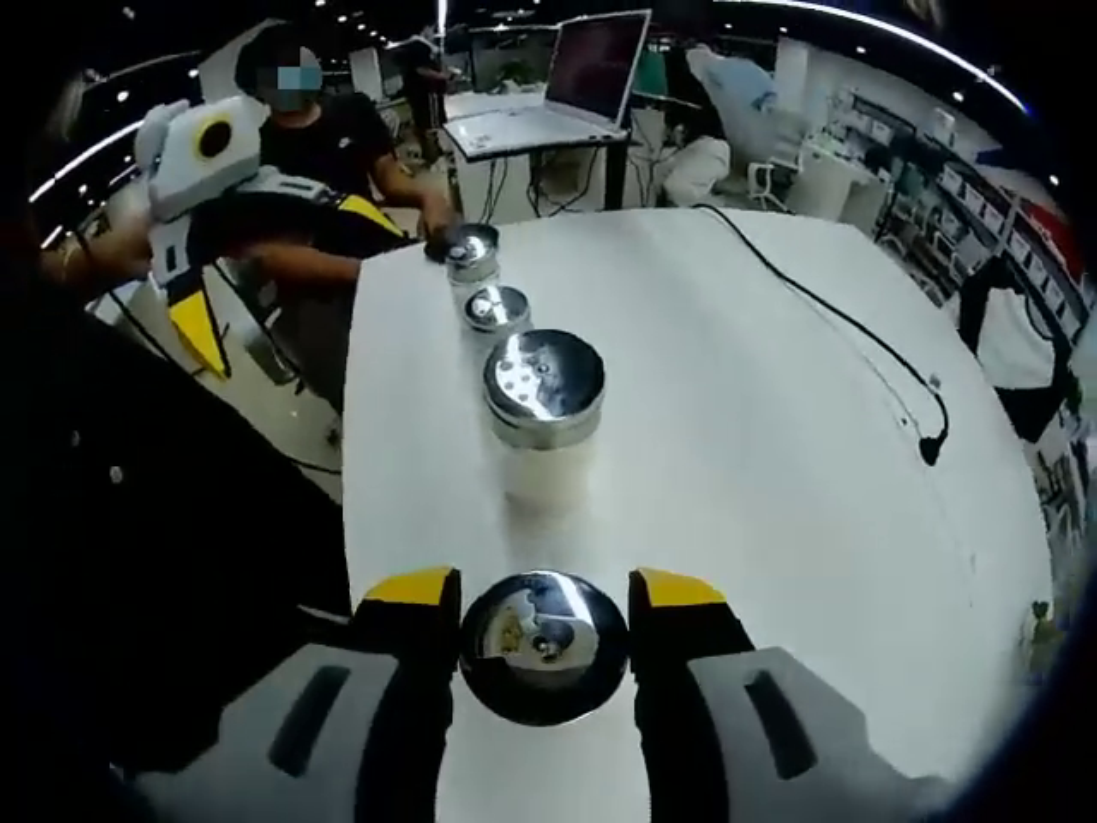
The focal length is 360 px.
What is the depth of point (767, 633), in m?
0.179
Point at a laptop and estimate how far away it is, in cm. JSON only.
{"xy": [532, 127], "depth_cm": 48.4}
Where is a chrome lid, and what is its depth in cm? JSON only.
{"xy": [497, 307], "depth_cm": 24.2}
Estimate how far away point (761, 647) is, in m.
0.173
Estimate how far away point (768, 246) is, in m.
0.474
